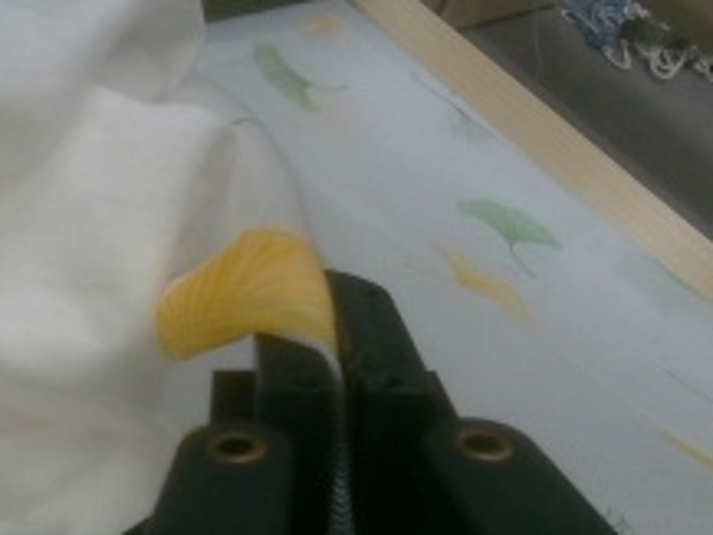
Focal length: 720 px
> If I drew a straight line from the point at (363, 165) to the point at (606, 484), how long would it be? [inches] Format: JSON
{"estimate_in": 7.2}
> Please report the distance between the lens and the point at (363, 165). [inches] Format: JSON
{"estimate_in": 14.7}
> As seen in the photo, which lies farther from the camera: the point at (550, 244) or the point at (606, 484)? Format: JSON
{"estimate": "point at (550, 244)"}
